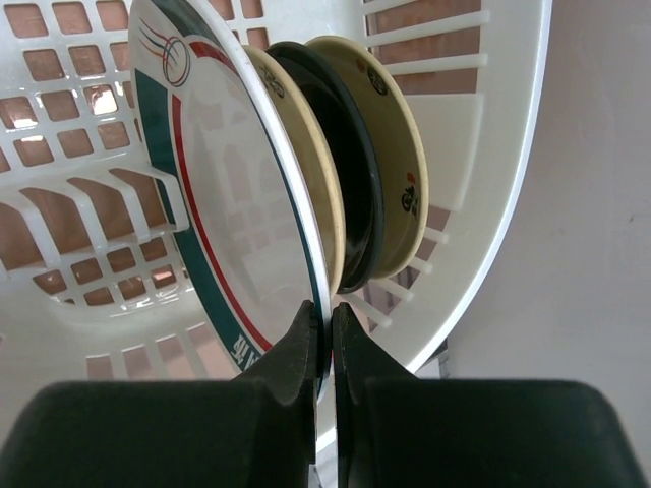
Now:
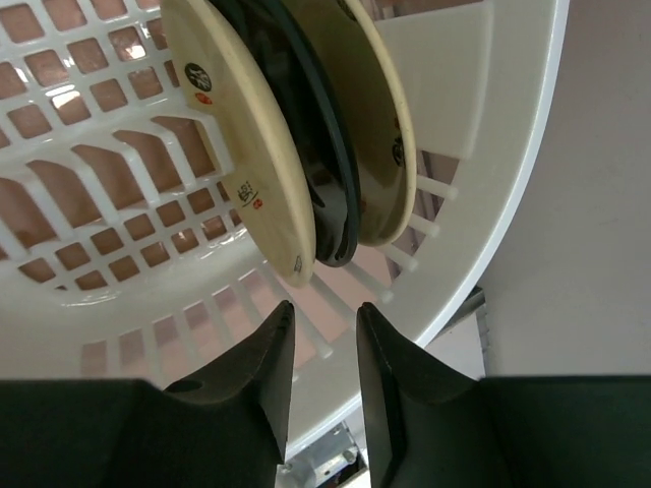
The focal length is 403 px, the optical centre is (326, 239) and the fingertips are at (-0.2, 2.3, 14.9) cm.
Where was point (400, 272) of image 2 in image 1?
[395, 304]
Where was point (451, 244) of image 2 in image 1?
[442, 280]
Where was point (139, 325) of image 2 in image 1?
[142, 343]
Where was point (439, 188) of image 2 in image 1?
[434, 234]
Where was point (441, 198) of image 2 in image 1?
[434, 242]
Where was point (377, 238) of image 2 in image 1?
[383, 271]
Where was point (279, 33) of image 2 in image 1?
[320, 92]
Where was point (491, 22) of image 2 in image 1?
[481, 112]
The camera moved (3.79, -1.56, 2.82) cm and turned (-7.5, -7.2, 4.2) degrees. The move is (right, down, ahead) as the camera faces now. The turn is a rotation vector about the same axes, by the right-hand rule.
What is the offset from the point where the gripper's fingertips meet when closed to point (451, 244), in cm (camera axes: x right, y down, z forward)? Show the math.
Same point in image 1: (442, 280)
Lens distortion: small
Corrected for the turn = (442, 280) rotated by (7.5, 7.2, -4.2) degrees = (500, 217)
Parallax in x = 500 - 451 = 49 px
Pixels from centre = 500 - 326 = 174 px
Depth = (focal length * move right - pixels from centre * move ahead) / parallax = (403 * 3.79 - 174 * 2.82) / 49 = (1527.37 - 490.68) / 49 = 1036.69 / 49 = 21.2 cm
Right of the camera = (x - centre x) * depth / focal length = (451 - 326) * 21.2 / 403 = 6.6 cm
Down from the camera = (y - centre y) * depth / focal length = (244 - 239) * 21.2 / 403 = 0.3 cm
From the fingertips = (right, down, depth) - fingertips = (6.6, 0.3, 21.2) - (-0.2, 2.3, 14.9) = (6.8, -2.0, 6.3) cm
Is that point where the fingertips would close? no
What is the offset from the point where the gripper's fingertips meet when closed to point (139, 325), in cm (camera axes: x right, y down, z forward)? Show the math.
Same point in image 1: (142, 343)
Lens distortion: small
Corrected for the turn = (142, 343) rotated by (7.5, 7.2, -4.2) degrees = (210, 295)
Parallax in x = 210 - 139 = 71 px
Pixels from centre = 210 - 326 = -116 px
Depth = (focal length * move right - pixels from centre * move ahead) / parallax = (403 * 3.79 - (-116) * 2.82) / 71 = (1527.37 - (-327.12)) / 71 = 1854.49 / 71 = 26.1 cm
Right of the camera = (x - centre x) * depth / focal length = (139 - 326) * 26.1 / 403 = -12.1 cm
Down from the camera = (y - centre y) * depth / focal length = (325 - 239) * 26.1 / 403 = 5.6 cm
From the fingertips = (right, down, depth) - fingertips = (-12.1, 5.6, 26.1) - (-0.2, 2.3, 14.9) = (-11.9, 3.3, 11.2) cm
Is that point where the fingertips would close? no
